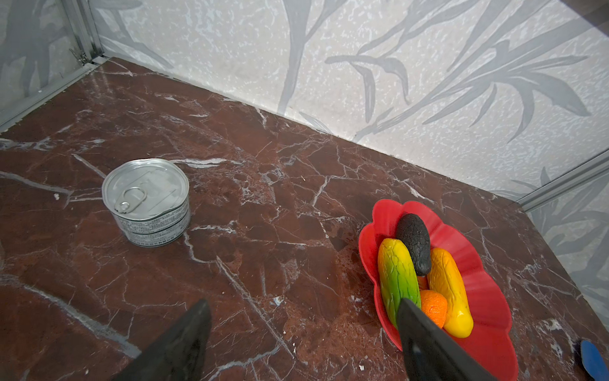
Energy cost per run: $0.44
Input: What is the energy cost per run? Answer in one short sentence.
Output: The energy cost per run is $0.44.
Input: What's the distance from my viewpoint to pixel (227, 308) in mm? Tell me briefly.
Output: Estimated at 243 millimetres.
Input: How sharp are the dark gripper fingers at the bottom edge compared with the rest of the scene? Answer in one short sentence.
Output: The gripper fingers look blurry, while the rest of the scene is fairly sharp.
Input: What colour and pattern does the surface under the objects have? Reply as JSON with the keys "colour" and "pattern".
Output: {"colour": "dark reddish brown", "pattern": "marble-like with pale veins"}
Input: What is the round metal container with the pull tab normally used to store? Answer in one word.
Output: Food
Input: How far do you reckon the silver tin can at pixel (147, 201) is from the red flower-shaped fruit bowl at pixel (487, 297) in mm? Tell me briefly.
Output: Around 492 millimetres.
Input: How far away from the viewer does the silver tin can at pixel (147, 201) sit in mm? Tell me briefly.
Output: Roughly 221 millimetres.
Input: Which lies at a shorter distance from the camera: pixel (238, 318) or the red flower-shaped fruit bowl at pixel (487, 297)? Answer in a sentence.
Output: The closer one is pixel (238, 318).
